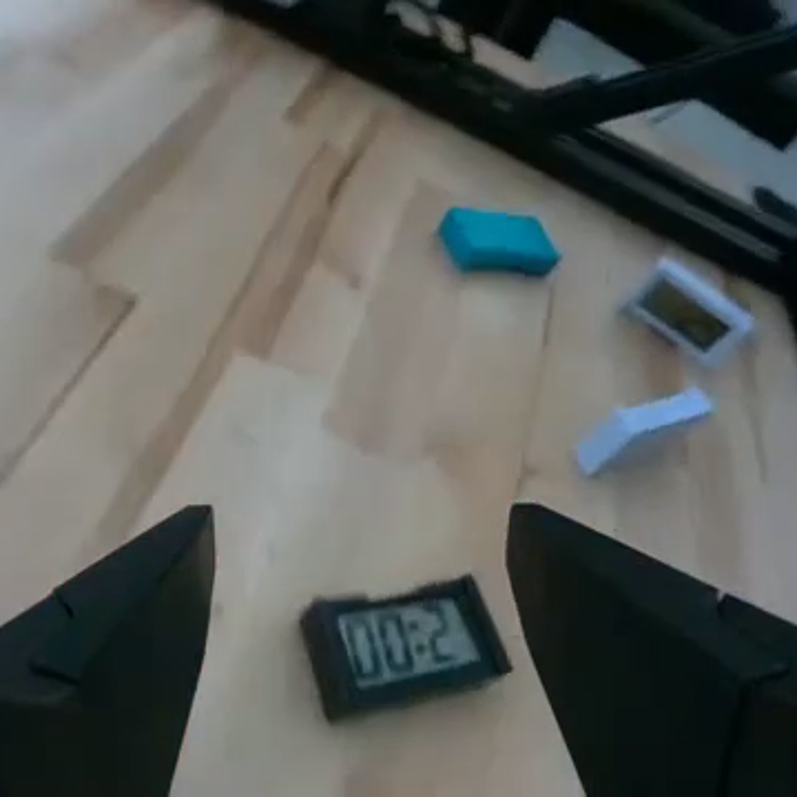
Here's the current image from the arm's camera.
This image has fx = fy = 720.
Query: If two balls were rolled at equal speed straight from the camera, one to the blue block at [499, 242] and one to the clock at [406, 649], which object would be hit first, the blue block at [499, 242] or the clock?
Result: the clock
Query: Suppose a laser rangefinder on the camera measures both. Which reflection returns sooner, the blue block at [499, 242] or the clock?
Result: the clock
